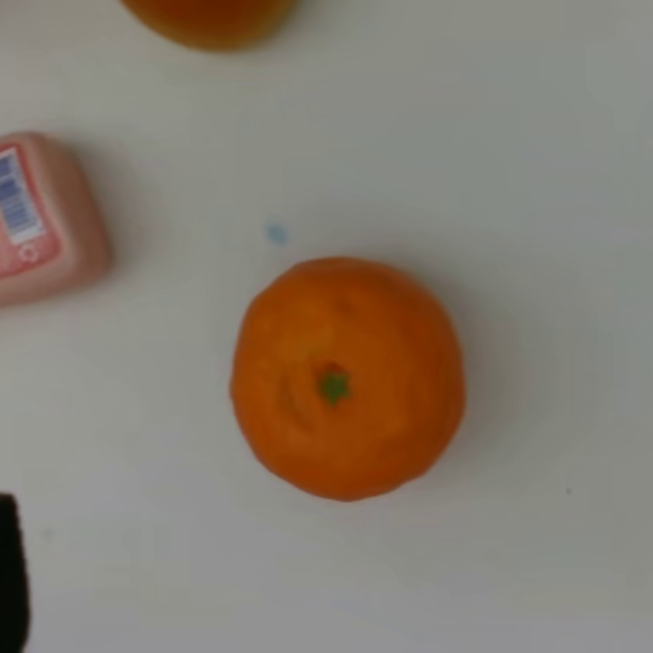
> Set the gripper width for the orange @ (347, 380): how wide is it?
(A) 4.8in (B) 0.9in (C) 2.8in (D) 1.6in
C
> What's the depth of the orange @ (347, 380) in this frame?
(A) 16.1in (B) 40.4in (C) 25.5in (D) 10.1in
D
